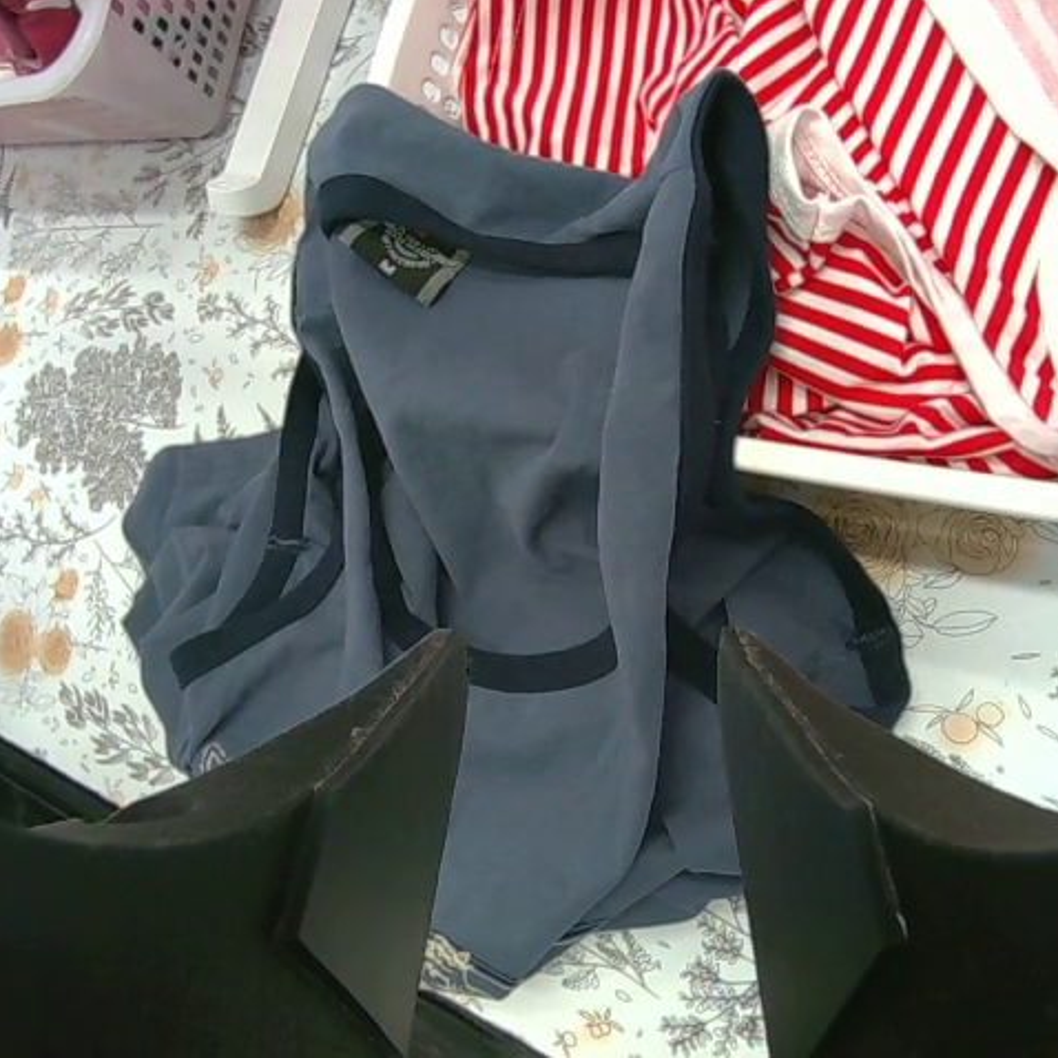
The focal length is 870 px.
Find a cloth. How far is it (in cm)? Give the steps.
Position in the image: (496, 465)
Edge pixels: (367, 86), (592, 929)
Apparent span = sqrt((592 - 367)^2 + (929 - 86)^2) = 873 px
True span ≈ 32.5 cm
Distance from the camera = focal length * true span / apparent span = 870 * 32.5 / 873 = 32.4 cm
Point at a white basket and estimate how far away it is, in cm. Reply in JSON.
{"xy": [417, 40], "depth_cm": 34.4}
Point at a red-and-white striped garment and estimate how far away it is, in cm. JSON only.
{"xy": [1008, 306], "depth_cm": 25.0}
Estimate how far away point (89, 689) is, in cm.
49.4
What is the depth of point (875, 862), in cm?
6.4
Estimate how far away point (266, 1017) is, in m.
0.067
